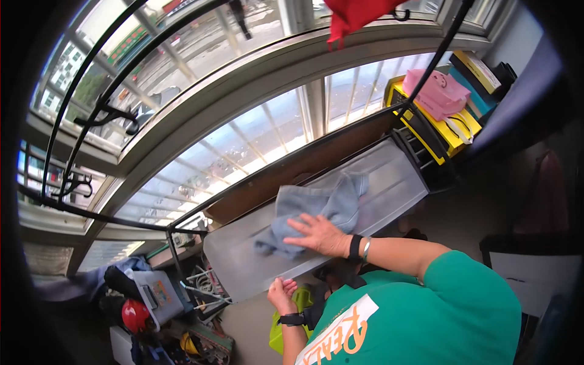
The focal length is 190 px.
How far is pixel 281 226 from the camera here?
0.467 meters

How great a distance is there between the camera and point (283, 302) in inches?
16.96

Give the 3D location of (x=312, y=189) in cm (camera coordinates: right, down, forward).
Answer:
(2.5, -0.1, 55.6)

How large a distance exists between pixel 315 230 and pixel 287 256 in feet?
0.414

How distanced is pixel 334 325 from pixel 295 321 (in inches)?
8.35

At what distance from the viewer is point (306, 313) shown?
1.355ft

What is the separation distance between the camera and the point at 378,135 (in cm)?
63.4

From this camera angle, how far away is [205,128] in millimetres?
340

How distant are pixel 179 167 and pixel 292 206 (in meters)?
0.421

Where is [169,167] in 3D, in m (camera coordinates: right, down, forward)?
(-0.469, -0.077, 0.525)

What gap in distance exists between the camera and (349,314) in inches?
9.00

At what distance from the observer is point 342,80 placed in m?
1.349

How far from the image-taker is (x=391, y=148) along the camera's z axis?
58.1 cm

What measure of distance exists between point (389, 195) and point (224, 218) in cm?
60.6

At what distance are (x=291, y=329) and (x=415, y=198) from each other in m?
0.523

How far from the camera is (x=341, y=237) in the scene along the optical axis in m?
0.431

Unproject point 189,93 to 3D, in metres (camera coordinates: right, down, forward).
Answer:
(-0.203, -0.171, 0.253)
